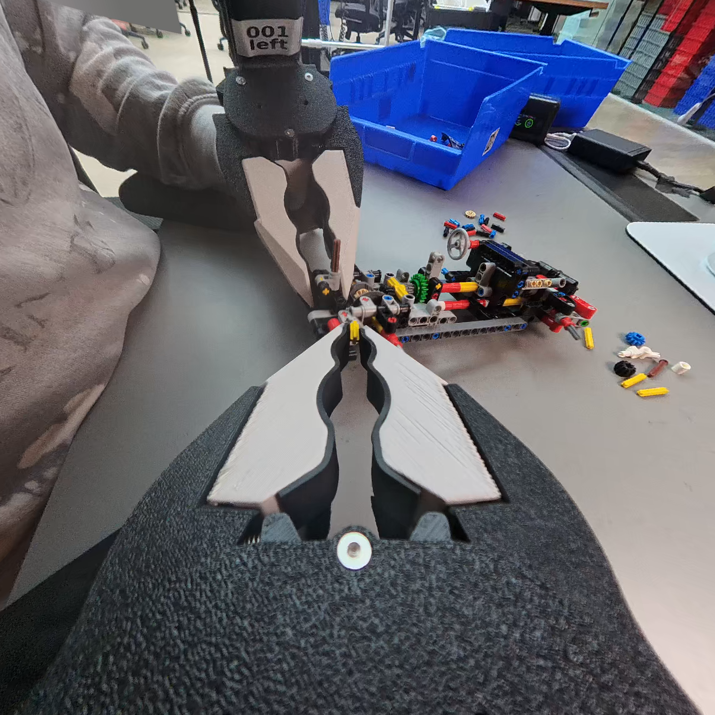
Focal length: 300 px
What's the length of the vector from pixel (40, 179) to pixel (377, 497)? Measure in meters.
0.268 meters

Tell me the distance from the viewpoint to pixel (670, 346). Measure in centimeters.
26.6 centimeters

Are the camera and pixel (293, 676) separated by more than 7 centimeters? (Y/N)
N

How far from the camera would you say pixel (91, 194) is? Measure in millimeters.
239 millimeters

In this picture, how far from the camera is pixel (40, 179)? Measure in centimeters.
18.4 centimeters

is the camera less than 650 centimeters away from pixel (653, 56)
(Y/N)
Y

